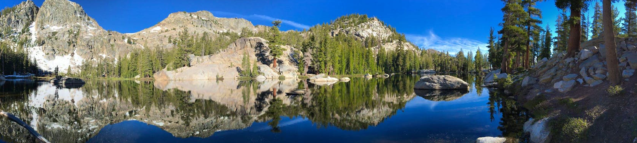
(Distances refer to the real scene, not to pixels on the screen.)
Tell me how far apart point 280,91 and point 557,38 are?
6467 cm

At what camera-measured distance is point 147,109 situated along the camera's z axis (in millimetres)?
16662

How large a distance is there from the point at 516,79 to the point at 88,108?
31718mm

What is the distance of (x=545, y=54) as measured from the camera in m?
49.1

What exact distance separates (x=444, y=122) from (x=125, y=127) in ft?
45.9

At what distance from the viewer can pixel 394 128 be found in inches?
427

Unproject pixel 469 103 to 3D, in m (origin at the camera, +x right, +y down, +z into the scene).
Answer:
(10.18, 2.16, 17.80)

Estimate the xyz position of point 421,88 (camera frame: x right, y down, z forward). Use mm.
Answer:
(11146, 1853, 28674)

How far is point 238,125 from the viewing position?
11.9 metres

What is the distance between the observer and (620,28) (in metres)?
44.5

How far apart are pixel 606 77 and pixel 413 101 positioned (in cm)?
988

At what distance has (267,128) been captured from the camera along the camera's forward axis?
11429mm

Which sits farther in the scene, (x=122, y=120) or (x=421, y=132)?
(x=122, y=120)

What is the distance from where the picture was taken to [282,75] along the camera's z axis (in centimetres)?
7831

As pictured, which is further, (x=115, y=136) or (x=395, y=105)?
(x=395, y=105)

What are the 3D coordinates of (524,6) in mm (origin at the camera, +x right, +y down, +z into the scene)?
(25205, -7914, 32304)

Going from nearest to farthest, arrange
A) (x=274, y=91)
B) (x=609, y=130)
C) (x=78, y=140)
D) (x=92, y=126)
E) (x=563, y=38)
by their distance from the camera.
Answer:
(x=609, y=130) → (x=78, y=140) → (x=92, y=126) → (x=274, y=91) → (x=563, y=38)

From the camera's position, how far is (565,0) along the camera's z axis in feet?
49.5

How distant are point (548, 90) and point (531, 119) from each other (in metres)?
6.45

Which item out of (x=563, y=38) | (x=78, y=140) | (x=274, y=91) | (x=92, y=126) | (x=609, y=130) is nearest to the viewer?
(x=609, y=130)

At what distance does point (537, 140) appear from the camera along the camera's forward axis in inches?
307

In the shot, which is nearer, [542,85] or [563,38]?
[542,85]

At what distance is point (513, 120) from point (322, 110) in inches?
365
